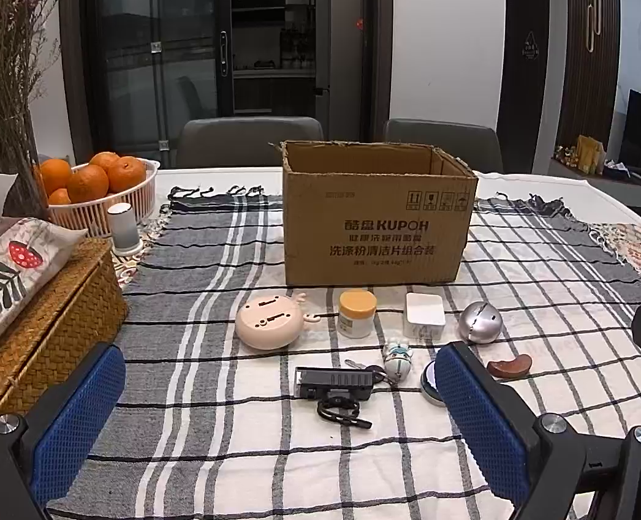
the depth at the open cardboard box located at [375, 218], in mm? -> It's 423 mm away.
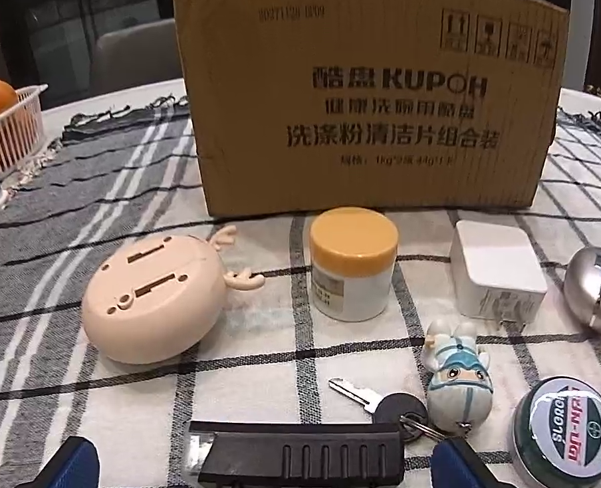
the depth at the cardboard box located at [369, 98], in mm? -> It's 212 mm away.
